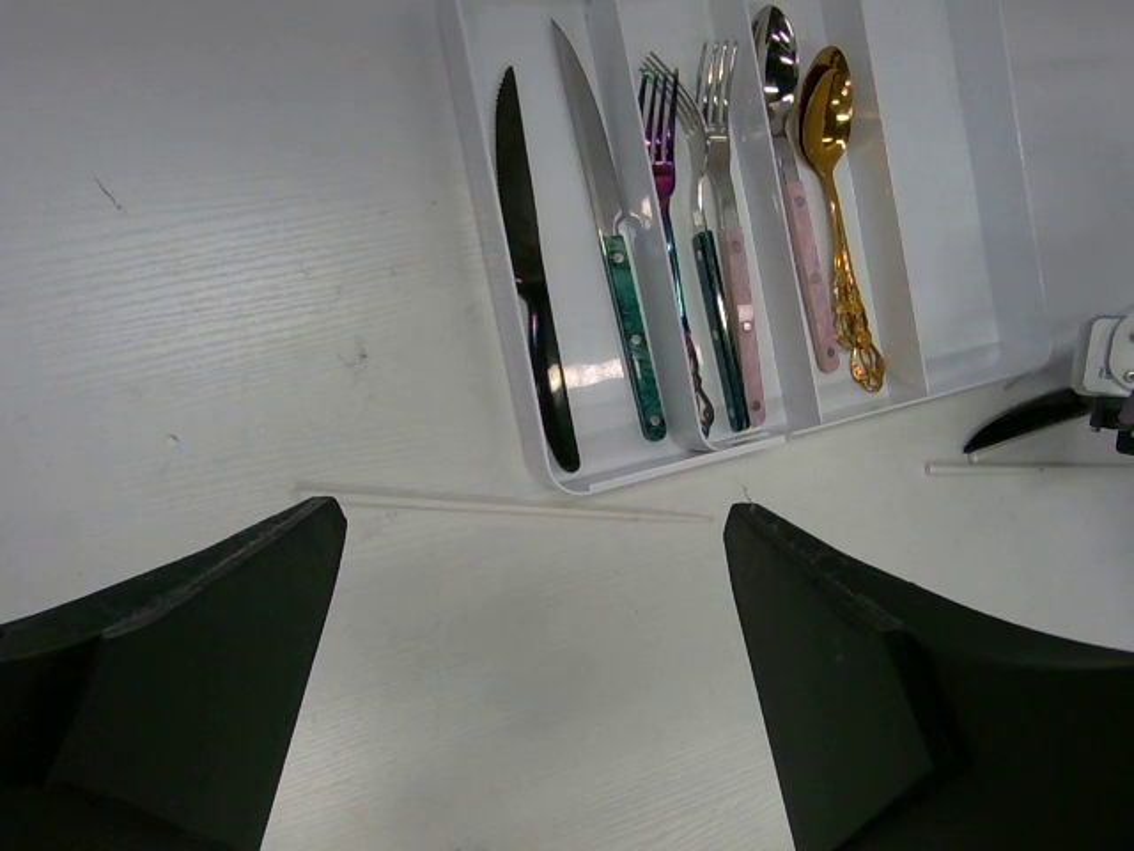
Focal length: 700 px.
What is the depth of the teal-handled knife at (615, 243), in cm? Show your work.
True size ≈ 22.1 cm
Edges: (570, 42), (659, 438)
Apparent size = √((659 - 570)² + (438 - 42)²) = 406 px
Depth = focal length · true size / apparent size = 700 · 22.1 / 406 = 38.1 cm
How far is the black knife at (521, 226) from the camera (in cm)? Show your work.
True size ≈ 20.0 cm
Edges: (499, 93), (563, 467)
Apparent size = √((563 - 499)² + (467 - 93)²) = 379 px
Depth = focal length · true size / apparent size = 700 · 20.0 / 379 = 36.9 cm
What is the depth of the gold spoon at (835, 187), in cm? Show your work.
True size ≈ 18.2 cm
Edges: (822, 74), (858, 382)
Apparent size = √((858 - 822)² + (382 - 74)²) = 310 px
Depth = focal length · true size / apparent size = 700 · 18.2 / 310 = 41.1 cm
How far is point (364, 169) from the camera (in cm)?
34.8
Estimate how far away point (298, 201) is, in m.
0.339
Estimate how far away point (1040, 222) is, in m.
0.479
